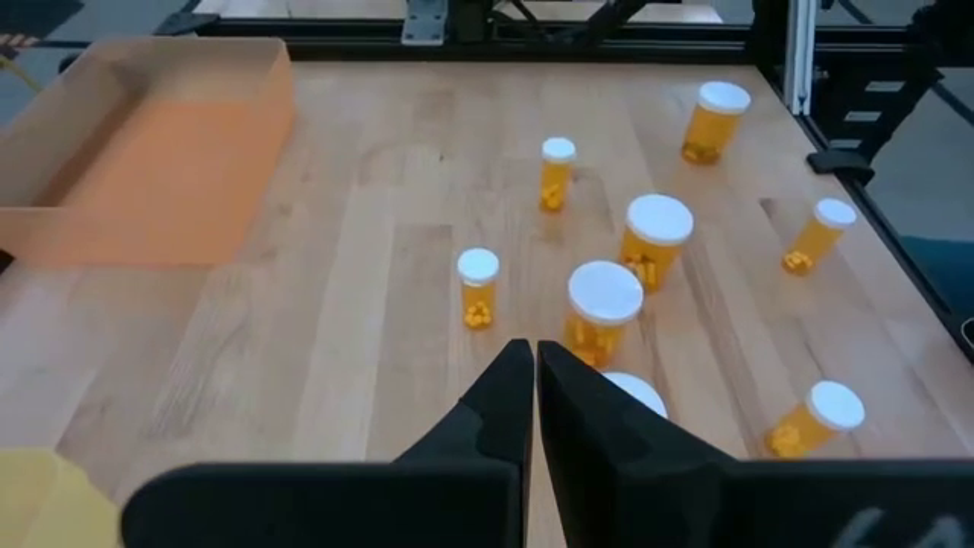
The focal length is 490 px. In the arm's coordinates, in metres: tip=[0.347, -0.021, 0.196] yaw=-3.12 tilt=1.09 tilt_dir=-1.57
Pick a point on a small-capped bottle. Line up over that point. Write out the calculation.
Small-capped bottle: pixel (478, 286)
Where the gripper would land: below the image
Offset right in the image ≈ -0.014 m
Offset up in the image ≈ 0.148 m
Image right, in the arm's axes = (cos(yaw), sin(yaw)) = (cos(-3.12), sin(-3.12)) = (-1.000, -0.022)
Image up, in the arm's axes = (-sin(yaw), cos(yaw)) = (0.022, -1.000)
Move = offset right × image right + offset up × image up = -0.014 × (-1.000, -0.022) + 0.148 × (0.022, -1.000) = (0.017, -0.148) m
Target = tip + move = (0.347, -0.021) + (0.017, -0.148) = (0.364, -0.169) m
Length of the move = √(0.017² + (-0.148)²) = 0.149 m
Lined up already (within 0.02 m)? 0.149 ≥ 0.02, so no
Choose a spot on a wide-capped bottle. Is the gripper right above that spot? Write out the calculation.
Wide-capped bottle: pixel (604, 309)
Where the gripper would land: below the image
Offset right in the image ≈ 0.060 m
Offset up in the image ≈ 0.121 m
Image right, in the arm's axes = (cos(yaw), sin(yaw)) = (cos(-3.12), sin(-3.12)) = (-1.000, -0.022)
Image up, in the arm's axes = (-sin(yaw), cos(yaw)) = (0.022, -1.000)
Move = offset right × image right + offset up × image up = 0.060 × (-1.000, -0.022) + 0.121 × (0.022, -1.000) = (-0.057, -0.122) m
Target = tip + move = (0.347, -0.021) + (-0.057, -0.122) = (0.290, -0.143) m
Length of the move = √((-0.057)² + (-0.122)²) = 0.135 m
Lined up (within 0.02 m)? 0.135 ≥ 0.02, so no
